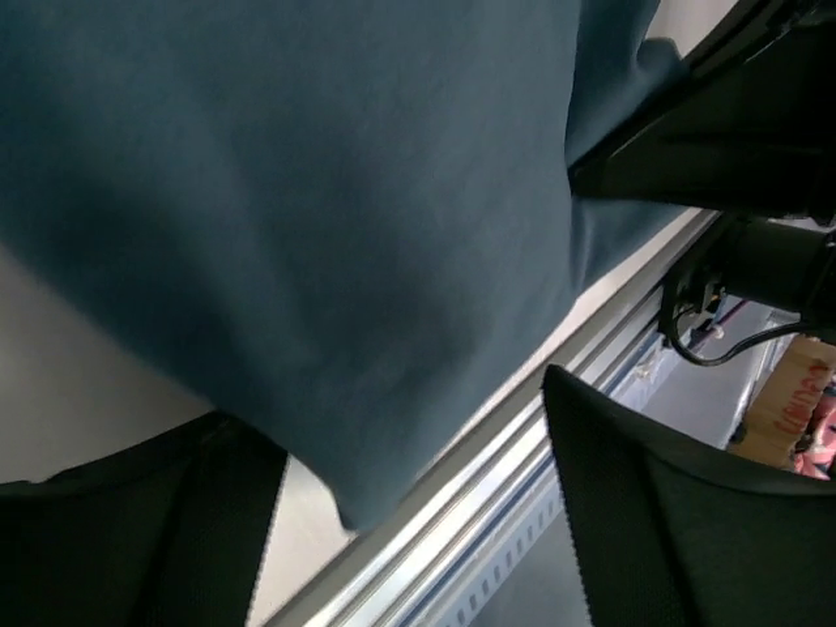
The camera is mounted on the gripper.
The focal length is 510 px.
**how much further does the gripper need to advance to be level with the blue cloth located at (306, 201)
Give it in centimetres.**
1.7

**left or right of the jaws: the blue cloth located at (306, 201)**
left

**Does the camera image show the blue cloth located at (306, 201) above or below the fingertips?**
above

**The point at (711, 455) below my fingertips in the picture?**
yes

